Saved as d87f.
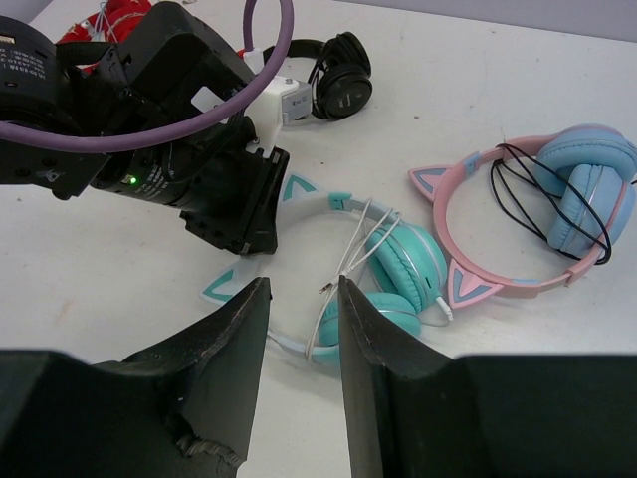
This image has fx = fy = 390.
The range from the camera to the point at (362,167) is 0.477 meters.
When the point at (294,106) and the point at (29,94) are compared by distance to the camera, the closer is the point at (29,94).
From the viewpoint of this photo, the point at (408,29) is 0.587 meters away.
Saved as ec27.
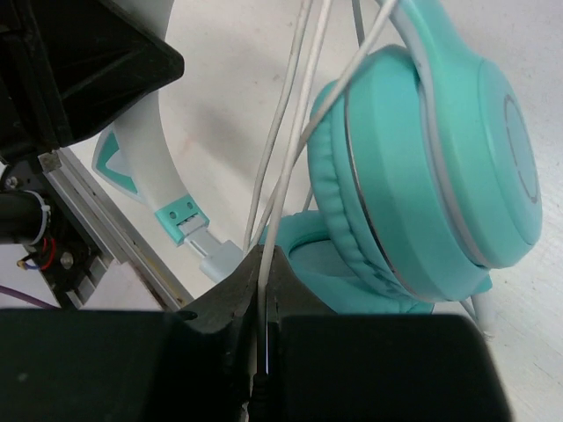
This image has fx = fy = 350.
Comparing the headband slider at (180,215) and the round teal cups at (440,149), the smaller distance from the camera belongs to the round teal cups.
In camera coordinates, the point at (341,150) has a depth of 0.100 meters.
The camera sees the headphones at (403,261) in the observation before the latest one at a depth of 0.340 meters.
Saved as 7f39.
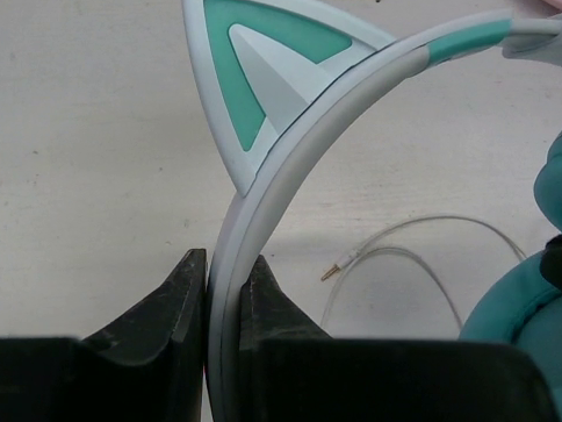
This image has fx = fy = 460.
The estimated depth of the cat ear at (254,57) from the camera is 0.107 meters.
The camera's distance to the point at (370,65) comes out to 0.109 meters.
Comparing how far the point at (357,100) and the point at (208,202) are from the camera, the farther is the point at (208,202).
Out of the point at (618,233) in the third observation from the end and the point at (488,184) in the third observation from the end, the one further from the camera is the point at (488,184) in the third observation from the end.
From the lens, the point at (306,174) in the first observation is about 0.480 meters away.
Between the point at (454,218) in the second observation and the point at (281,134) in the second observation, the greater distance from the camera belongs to the point at (281,134) in the second observation.
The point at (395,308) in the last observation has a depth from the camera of 0.329 meters.
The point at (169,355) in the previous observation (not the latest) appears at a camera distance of 0.031 meters.
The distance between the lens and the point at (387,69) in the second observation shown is 0.097 meters.
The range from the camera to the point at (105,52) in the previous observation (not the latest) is 0.145 meters.
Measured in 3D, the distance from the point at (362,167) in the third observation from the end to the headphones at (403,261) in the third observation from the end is 0.176 meters.
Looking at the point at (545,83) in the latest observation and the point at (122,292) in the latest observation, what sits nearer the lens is the point at (122,292) in the latest observation.
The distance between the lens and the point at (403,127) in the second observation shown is 0.094 meters.
